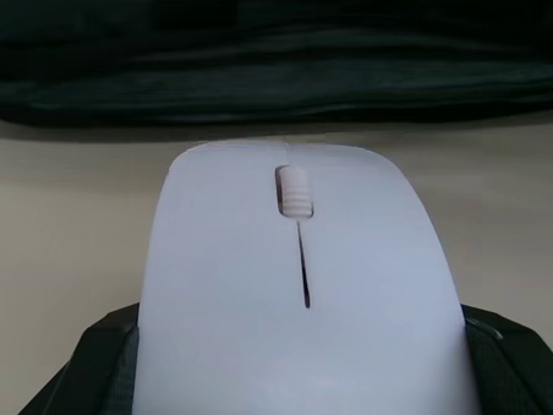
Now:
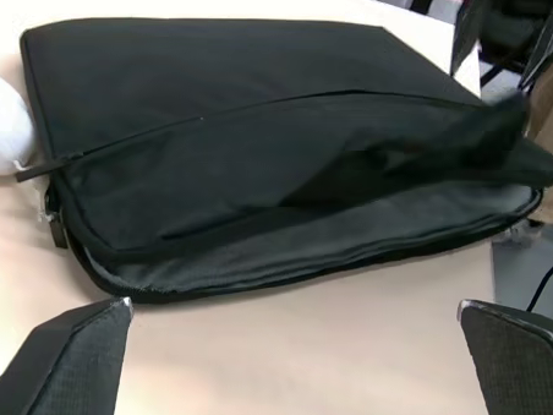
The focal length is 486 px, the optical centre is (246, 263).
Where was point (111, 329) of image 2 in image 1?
on the gripper
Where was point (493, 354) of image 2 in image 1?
on the gripper
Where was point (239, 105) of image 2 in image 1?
out of view
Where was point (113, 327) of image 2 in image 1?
on the gripper
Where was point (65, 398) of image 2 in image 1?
on the gripper
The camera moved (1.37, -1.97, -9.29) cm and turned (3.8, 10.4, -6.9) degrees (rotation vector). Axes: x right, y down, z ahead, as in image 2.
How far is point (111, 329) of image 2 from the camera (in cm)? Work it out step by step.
Match in image 1: it moves with the camera, so can't triangulate
Depth ~ 8.9 cm
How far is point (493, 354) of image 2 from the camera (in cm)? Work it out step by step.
Match in image 1: it moves with the camera, so can't triangulate
Depth ~ 8.9 cm
